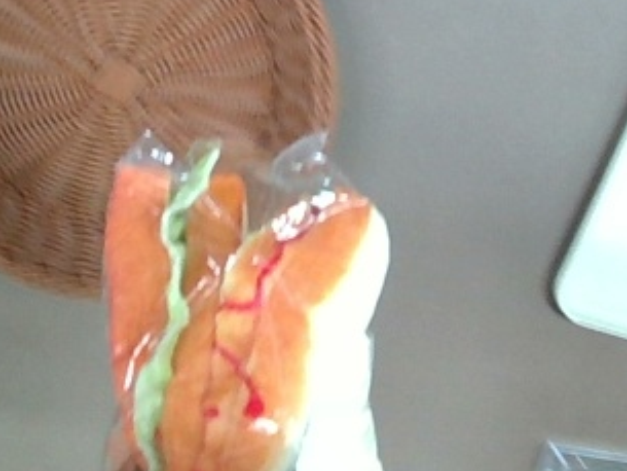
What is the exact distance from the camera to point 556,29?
1.922ft

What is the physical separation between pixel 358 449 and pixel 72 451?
1.792 feet

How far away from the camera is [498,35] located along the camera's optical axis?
0.58 m

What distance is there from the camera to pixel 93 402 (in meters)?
0.64

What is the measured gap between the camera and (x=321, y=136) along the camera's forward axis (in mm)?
524

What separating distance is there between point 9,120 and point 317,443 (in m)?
0.46

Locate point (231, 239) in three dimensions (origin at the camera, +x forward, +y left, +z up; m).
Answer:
(0.171, 0.017, -0.001)

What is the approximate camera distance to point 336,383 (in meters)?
0.15

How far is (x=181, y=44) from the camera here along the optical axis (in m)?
0.54

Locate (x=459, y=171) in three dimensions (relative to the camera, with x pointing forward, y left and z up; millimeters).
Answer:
(614, -113, 50)

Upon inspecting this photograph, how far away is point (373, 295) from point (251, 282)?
27 mm

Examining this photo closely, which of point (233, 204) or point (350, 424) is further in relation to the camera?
point (233, 204)

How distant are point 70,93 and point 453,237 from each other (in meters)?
0.31

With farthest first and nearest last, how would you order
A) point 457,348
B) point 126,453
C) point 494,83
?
point 457,348
point 494,83
point 126,453

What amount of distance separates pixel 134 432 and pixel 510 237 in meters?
0.53

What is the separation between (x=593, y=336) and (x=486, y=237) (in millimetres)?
136

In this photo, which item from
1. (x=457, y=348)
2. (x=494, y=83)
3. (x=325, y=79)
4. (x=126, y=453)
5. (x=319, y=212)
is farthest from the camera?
(x=457, y=348)

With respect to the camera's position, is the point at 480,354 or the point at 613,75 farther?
the point at 480,354

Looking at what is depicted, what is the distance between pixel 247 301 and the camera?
0.15 metres

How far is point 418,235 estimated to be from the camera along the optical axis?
628 mm

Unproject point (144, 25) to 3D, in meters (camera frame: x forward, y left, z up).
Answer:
(0.529, 0.114, 0.142)

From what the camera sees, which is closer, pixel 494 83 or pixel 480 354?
pixel 494 83

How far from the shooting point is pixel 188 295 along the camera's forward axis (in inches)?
6.28
